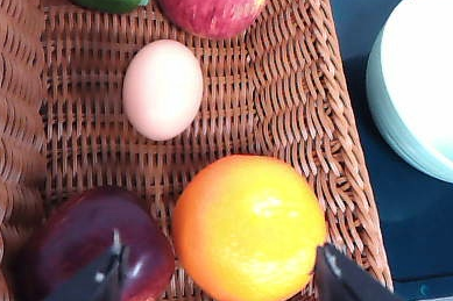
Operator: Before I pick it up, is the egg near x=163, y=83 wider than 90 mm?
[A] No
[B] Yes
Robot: [A]
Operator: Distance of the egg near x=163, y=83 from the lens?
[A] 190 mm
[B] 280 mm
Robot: [B]
